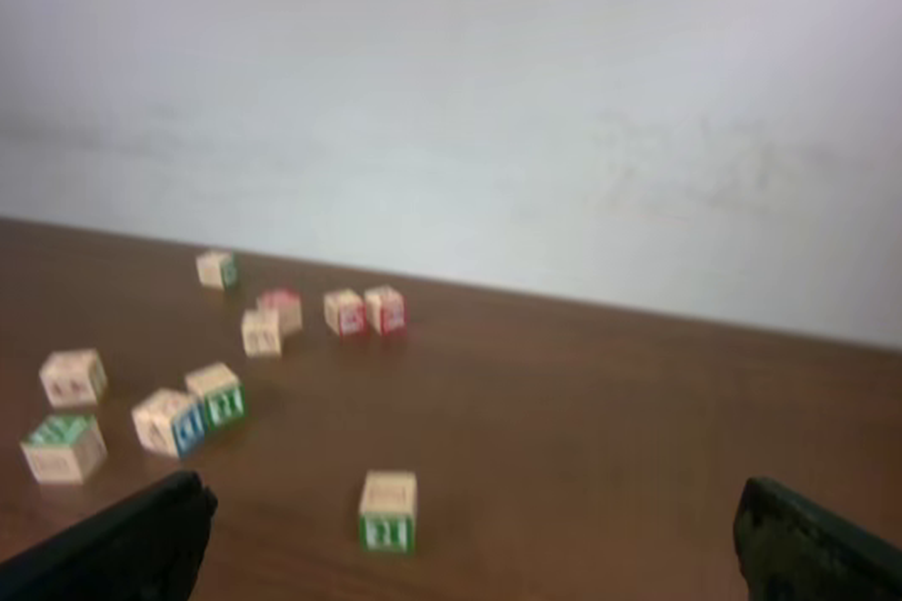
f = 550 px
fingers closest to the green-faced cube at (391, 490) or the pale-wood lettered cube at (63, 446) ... the green-faced cube
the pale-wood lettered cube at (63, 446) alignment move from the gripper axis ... 25.4 cm to the left; 15.2 cm down
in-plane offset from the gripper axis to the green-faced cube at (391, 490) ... 4.7 cm to the left; 16.1 cm down
